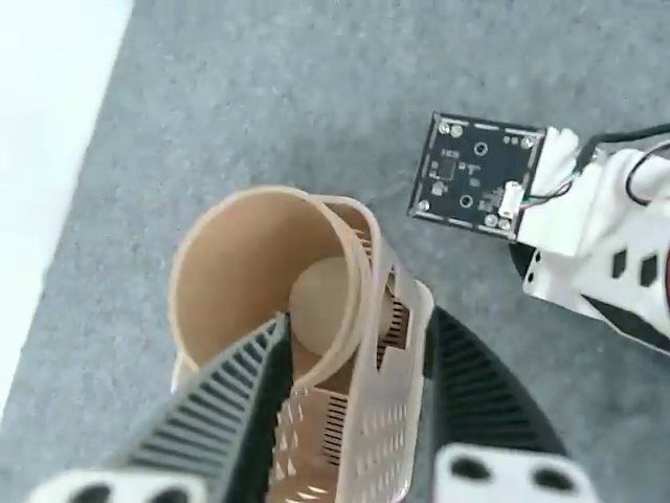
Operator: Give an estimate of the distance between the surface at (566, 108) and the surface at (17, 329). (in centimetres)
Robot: 39.4
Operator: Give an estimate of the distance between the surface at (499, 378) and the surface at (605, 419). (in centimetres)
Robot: 20.9
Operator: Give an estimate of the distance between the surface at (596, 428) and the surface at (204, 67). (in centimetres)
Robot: 32.8
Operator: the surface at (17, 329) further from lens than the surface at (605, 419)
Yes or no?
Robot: yes
